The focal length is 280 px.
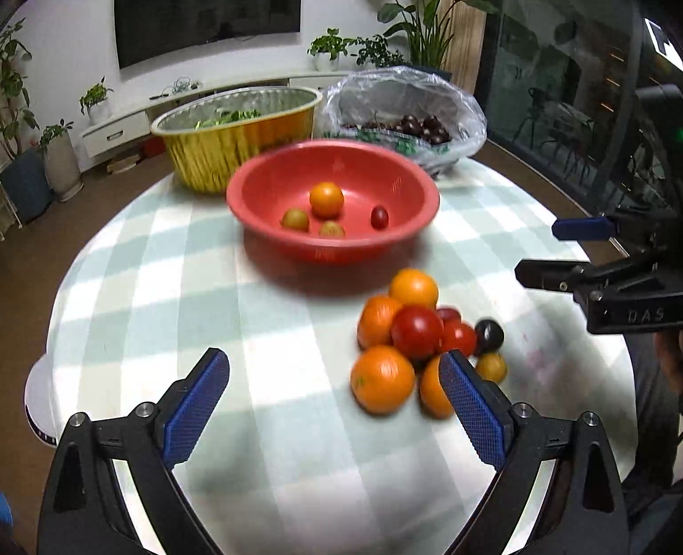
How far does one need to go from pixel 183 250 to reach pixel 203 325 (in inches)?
3.95

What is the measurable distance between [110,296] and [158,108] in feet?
6.482

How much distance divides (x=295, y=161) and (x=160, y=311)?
216mm

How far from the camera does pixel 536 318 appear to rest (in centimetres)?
21.6

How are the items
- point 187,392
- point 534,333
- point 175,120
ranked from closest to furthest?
point 187,392 → point 534,333 → point 175,120

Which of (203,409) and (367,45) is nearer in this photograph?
(203,409)

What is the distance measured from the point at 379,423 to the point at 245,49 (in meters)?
2.252

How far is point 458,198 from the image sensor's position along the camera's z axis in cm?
34.6

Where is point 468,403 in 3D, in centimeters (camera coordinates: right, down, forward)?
(4.6, 4.5, 8.4)

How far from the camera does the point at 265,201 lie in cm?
27.2

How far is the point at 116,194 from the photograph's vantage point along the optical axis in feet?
3.906

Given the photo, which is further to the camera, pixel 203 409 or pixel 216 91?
pixel 216 91

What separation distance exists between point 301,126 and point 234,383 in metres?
0.289

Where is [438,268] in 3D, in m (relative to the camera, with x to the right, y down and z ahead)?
(0.092, -0.009, 0.251)

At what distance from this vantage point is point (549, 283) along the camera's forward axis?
0.411 feet

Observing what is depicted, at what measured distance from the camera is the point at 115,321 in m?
0.184

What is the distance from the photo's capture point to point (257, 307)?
0.210 m

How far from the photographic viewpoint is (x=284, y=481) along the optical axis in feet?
0.416

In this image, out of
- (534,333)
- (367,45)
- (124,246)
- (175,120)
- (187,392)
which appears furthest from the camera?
(367,45)

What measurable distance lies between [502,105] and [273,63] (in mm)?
2139

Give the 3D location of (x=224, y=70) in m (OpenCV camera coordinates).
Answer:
(-0.838, -1.512, 1.454)

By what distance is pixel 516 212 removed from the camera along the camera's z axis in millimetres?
341
